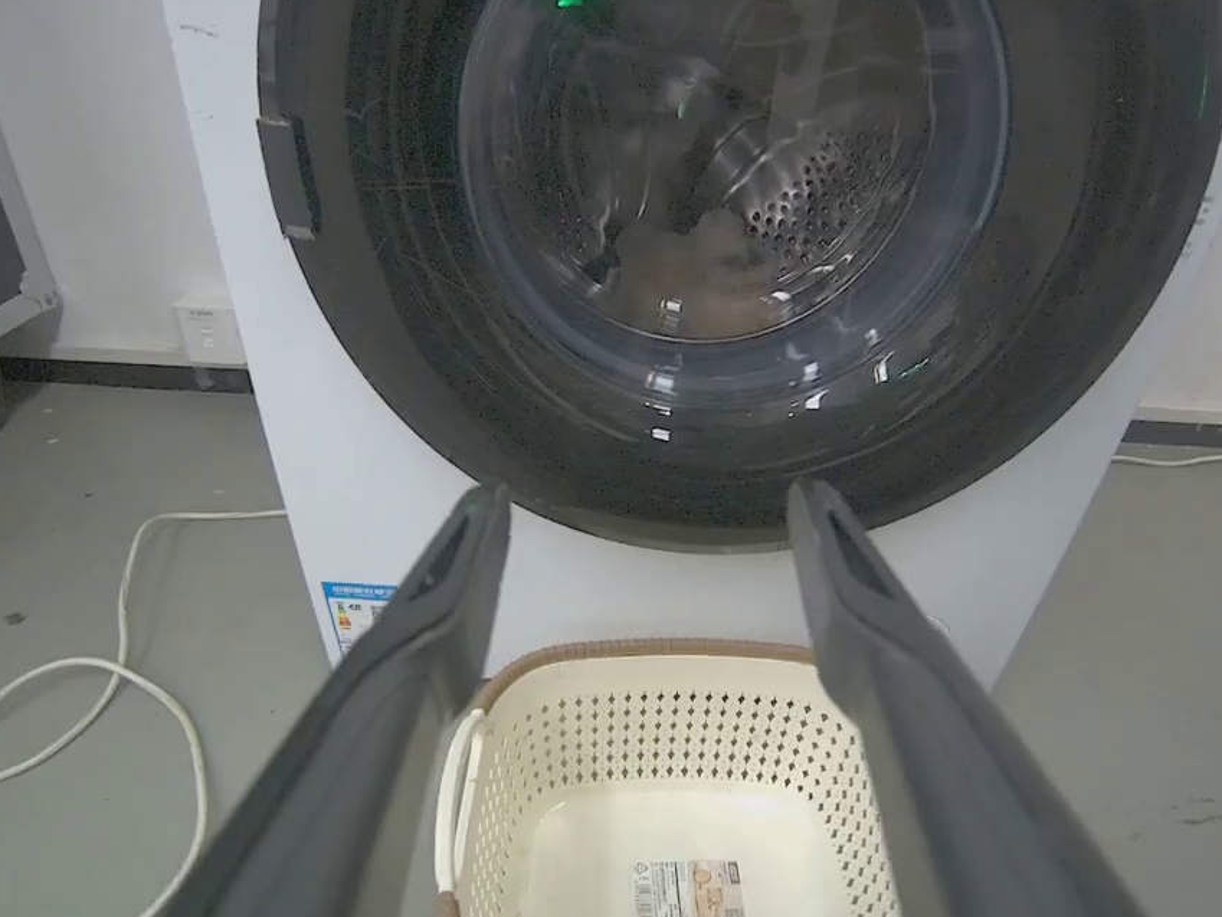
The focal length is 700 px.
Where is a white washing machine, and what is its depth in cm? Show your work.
Pixel: (697, 228)
Edges: (238, 321), (1173, 321)
Size in pixels = 1173 - 238 = 935 px
Physical size ≈ 60.9 cm
Distance = focal length × physical size / size in pixels = 700 × 60.9 / 935 = 45.6 cm
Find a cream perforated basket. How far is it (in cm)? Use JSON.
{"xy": [652, 785], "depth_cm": 59.3}
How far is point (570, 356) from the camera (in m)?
0.479
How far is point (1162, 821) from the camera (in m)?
0.605
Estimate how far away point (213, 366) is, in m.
1.092
